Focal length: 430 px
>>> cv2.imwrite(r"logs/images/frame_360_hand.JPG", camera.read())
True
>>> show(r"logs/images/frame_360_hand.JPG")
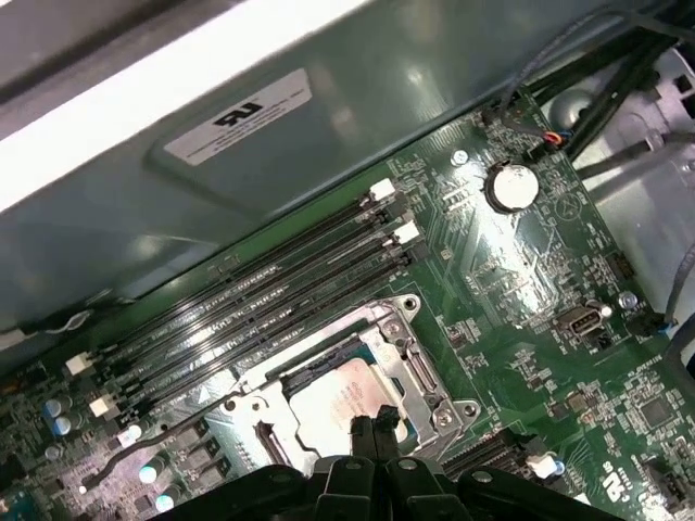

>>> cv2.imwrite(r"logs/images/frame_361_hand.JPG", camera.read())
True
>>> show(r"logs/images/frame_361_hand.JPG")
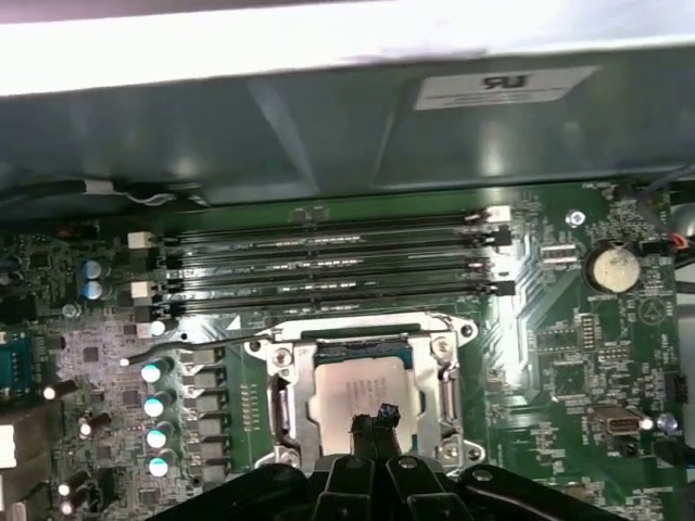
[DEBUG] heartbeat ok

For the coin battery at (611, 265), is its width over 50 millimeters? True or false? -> false
